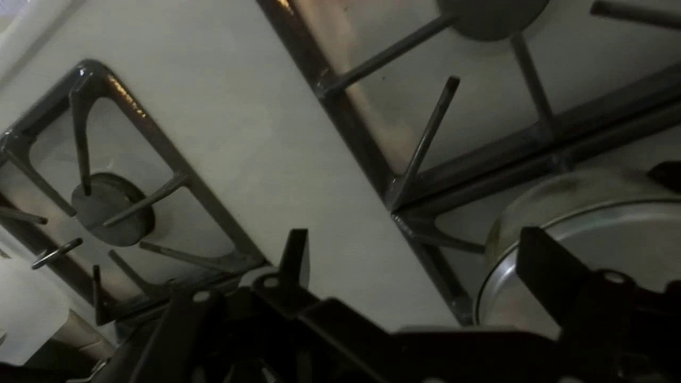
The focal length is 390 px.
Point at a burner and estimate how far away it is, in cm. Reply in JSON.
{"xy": [117, 194], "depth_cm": 36.3}
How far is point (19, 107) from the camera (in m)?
0.351
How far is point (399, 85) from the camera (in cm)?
29.3
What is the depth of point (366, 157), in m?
0.307
